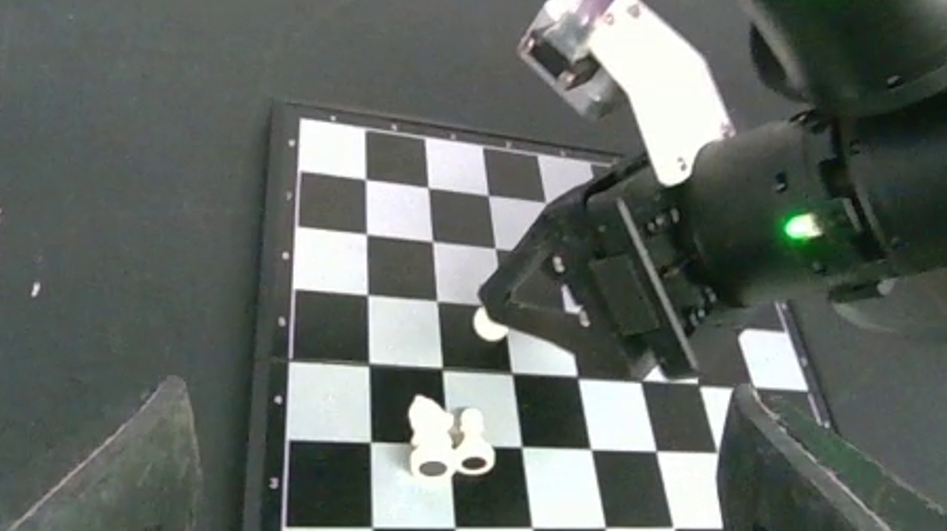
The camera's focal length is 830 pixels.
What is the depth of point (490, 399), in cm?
34.6
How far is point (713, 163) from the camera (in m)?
0.27
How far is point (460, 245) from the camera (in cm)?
39.2
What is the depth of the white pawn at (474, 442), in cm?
31.4
